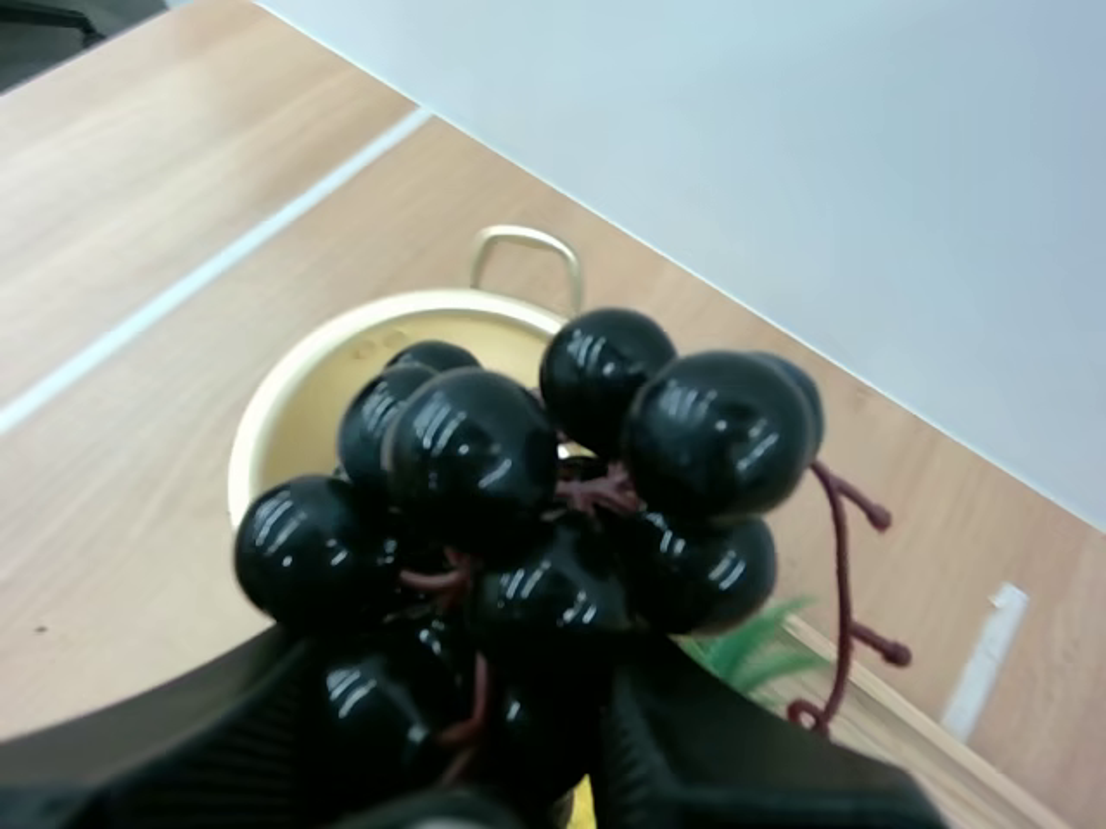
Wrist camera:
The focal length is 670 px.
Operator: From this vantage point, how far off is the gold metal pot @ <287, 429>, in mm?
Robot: 269 mm
